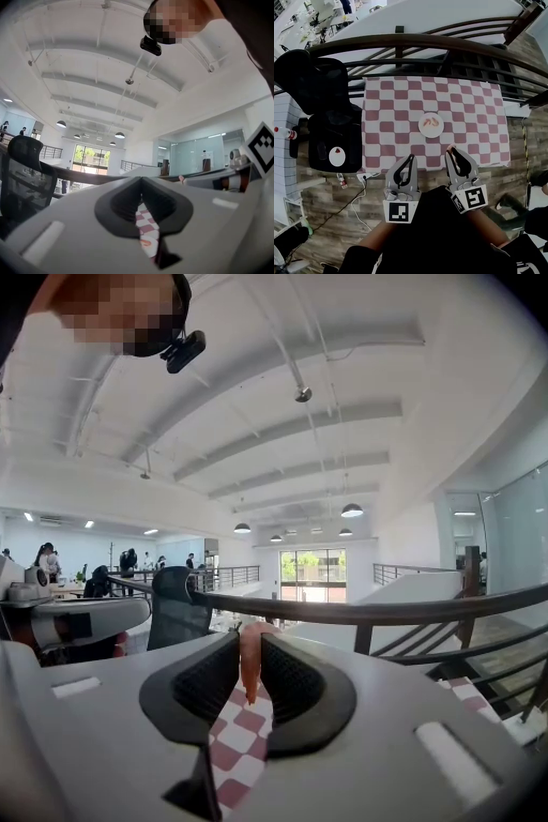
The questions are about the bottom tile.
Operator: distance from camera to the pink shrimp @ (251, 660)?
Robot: Roughly 9.3 cm from the viewpoint.
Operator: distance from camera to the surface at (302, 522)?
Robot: Roughly 587.3 cm from the viewpoint.
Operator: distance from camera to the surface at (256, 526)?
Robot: Roughly 634.6 cm from the viewpoint.
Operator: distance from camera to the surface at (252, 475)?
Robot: Roughly 441.9 cm from the viewpoint.
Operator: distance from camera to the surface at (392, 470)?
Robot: Roughly 345.4 cm from the viewpoint.
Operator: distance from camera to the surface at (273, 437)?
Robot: Roughly 284.9 cm from the viewpoint.
